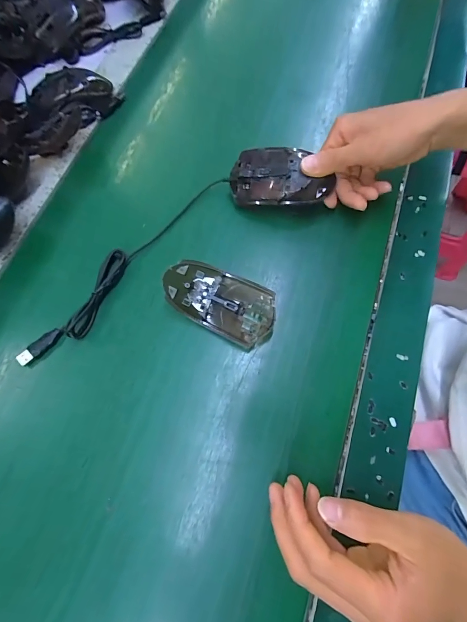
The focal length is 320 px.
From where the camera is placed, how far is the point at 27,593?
0.266 meters

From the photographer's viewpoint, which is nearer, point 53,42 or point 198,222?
point 198,222

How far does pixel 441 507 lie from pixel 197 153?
56.2 centimetres

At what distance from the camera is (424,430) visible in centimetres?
38.7

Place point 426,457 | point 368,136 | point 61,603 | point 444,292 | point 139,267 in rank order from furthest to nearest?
point 444,292, point 426,457, point 139,267, point 368,136, point 61,603

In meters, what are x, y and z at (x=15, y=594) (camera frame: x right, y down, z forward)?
(-0.181, 0.236, 0.268)

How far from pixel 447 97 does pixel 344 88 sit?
7.41 inches

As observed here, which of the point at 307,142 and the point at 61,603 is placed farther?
the point at 307,142

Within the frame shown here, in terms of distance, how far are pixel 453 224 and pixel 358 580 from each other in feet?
4.763

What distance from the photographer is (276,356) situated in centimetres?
31.5

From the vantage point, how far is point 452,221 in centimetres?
129.2

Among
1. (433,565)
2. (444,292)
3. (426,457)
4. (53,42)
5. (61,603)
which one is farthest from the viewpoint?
(444,292)

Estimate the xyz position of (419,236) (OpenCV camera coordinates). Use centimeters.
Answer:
(20.8, -8.3, 36.1)

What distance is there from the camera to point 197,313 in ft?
1.076

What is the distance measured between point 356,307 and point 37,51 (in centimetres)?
59.0

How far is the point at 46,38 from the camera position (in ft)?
1.534

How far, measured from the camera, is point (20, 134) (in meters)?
0.413

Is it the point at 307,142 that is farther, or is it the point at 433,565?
the point at 307,142

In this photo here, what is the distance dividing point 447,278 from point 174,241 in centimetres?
118.5

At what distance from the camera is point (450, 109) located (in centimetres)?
29.5

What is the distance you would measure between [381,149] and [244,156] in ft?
0.465

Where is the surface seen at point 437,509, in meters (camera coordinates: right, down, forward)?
(0.257, 0.250, 0.406)

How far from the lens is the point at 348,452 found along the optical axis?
28.9cm
